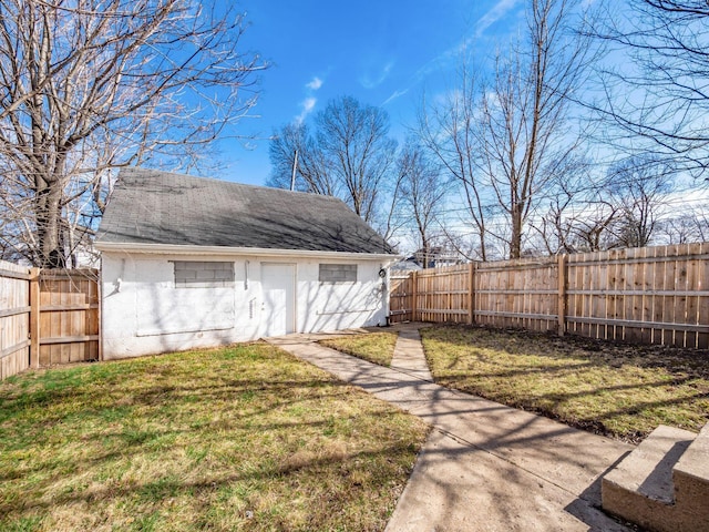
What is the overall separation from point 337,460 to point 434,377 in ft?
8.41

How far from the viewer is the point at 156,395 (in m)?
4.12

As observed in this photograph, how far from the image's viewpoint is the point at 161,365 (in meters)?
5.59

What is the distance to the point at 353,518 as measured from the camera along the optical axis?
1972mm

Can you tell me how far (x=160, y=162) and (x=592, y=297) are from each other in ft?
32.5

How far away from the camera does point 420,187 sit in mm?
22766

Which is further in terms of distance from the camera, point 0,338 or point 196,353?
point 196,353

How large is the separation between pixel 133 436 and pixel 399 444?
97.5 inches

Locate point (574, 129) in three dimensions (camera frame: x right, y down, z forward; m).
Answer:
(6.76, -4.20, 9.86)

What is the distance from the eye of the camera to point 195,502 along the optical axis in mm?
2111

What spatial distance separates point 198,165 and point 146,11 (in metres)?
2.62

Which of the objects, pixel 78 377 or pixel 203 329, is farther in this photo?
pixel 203 329

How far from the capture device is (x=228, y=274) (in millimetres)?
7449

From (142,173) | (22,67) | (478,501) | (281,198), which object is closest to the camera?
(478,501)

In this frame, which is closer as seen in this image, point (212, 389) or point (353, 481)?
point (353, 481)

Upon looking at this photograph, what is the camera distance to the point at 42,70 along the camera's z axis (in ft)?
12.2

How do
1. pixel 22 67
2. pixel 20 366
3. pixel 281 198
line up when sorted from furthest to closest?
pixel 281 198 → pixel 20 366 → pixel 22 67

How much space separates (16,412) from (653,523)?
229 inches

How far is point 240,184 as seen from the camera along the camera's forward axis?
424 inches

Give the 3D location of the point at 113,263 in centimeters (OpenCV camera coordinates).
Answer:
(-474, -5, 631)

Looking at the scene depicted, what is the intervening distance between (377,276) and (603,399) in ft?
21.8

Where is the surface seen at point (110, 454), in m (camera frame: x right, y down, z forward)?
(-2.05, 1.59, 2.70)

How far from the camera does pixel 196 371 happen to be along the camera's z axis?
16.8 feet
